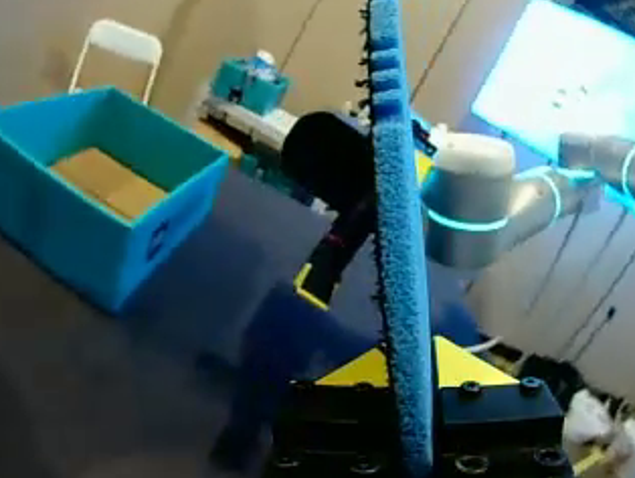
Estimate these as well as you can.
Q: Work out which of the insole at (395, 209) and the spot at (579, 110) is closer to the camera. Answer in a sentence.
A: Between the insole at (395, 209) and the spot at (579, 110), the one closer to the camera is the insole at (395, 209).
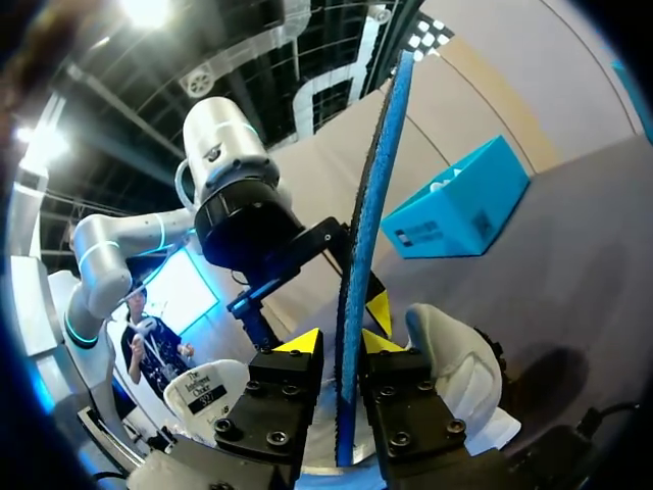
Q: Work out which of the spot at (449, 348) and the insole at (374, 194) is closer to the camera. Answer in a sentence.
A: Between the spot at (449, 348) and the insole at (374, 194), the one closer to the camera is the insole at (374, 194).
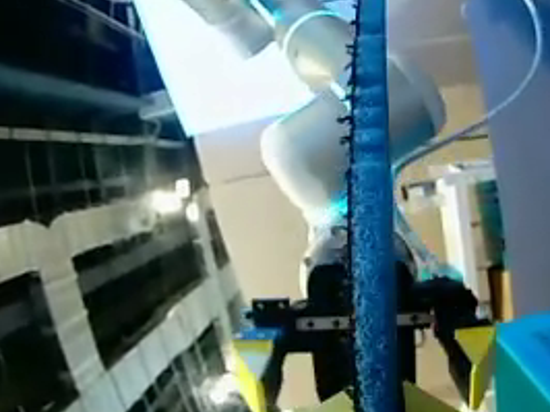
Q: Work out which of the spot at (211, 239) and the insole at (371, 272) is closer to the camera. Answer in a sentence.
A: Between the spot at (211, 239) and the insole at (371, 272), the one closer to the camera is the insole at (371, 272).
